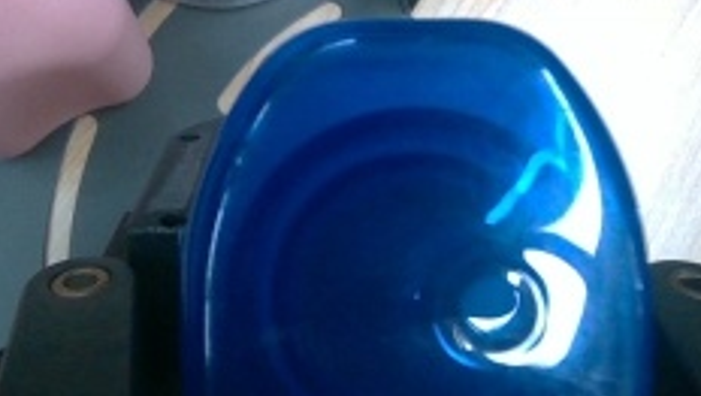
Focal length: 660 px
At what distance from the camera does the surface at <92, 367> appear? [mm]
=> Approximately 61 millimeters.
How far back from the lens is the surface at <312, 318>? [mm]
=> Approximately 70 millimeters.
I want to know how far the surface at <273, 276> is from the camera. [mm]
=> Approximately 71 millimeters.
